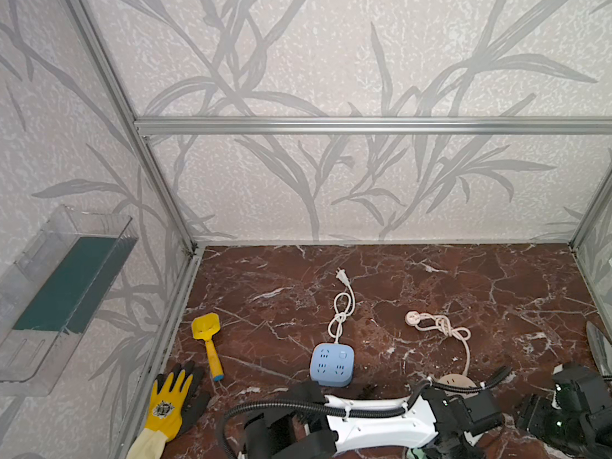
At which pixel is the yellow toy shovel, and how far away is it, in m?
(204, 327), 1.028 m
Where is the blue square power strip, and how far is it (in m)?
(336, 361), 0.960 m
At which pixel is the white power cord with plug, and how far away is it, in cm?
(344, 302), 110.0 cm
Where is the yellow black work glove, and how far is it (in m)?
(178, 397), 0.901 m
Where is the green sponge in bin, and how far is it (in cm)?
(74, 290), 65.0 cm
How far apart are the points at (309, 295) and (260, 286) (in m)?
0.143
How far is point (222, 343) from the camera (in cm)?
102.2
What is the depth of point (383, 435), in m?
0.530
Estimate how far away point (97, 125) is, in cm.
87.0
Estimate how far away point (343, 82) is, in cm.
91.2
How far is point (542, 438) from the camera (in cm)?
67.4
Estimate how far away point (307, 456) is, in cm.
45.1
